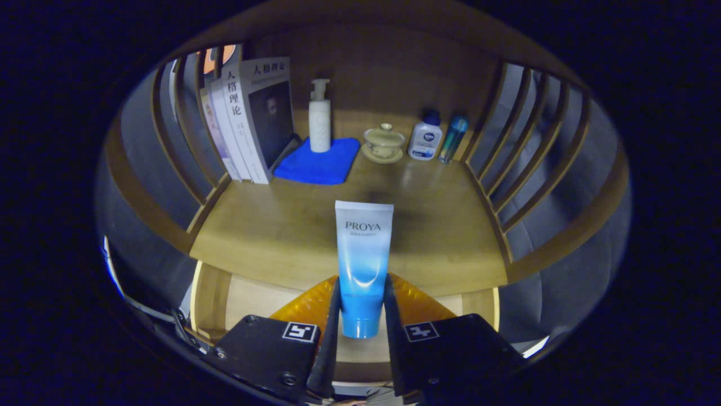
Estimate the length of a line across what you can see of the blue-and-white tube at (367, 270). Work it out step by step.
Physical size ≈ 3.5 cm
Endpoints: (338, 269), (387, 272)
Apparent size = √((387 - 338)² + (272 - 269)²) = 49 px
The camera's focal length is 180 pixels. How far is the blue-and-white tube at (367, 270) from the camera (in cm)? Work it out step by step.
Depth = focal length × physical size / apparent size = 180 × 3.5 / 49 = 12.9 cm
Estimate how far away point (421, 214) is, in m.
0.268
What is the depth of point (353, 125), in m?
0.326
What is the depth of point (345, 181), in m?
0.302
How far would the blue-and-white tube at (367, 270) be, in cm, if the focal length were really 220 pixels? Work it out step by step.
Depth = focal length × physical size / apparent size = 220 × 3.5 / 49 = 15.7 cm
